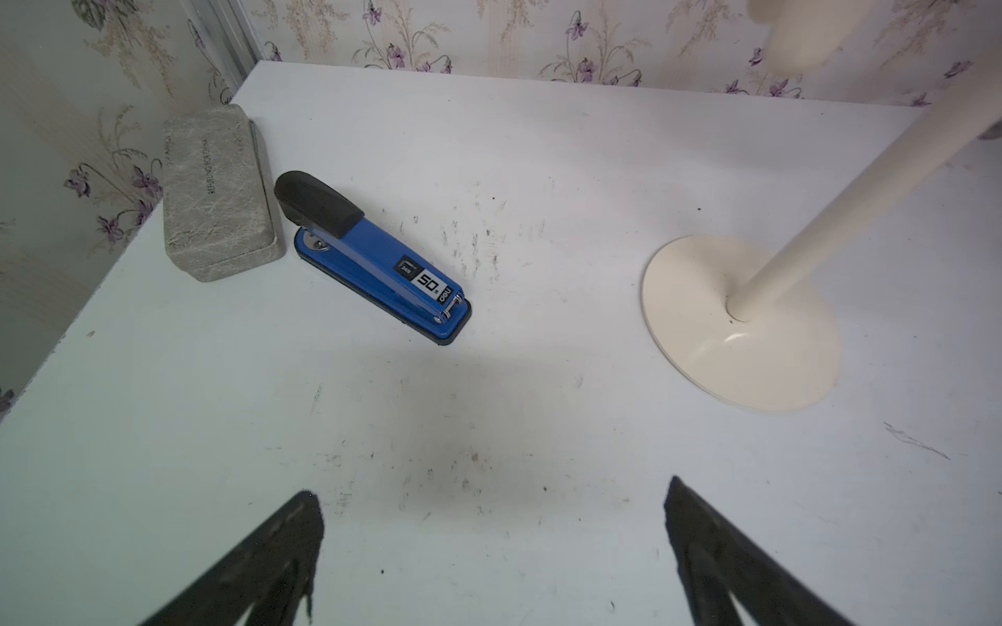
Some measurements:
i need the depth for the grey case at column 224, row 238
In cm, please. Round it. Approximately 25 centimeters
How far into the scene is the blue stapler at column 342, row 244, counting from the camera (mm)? Approximately 228 millimeters
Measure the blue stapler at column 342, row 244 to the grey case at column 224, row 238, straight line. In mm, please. Approximately 93 millimeters
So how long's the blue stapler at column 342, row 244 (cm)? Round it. Approximately 15 centimeters
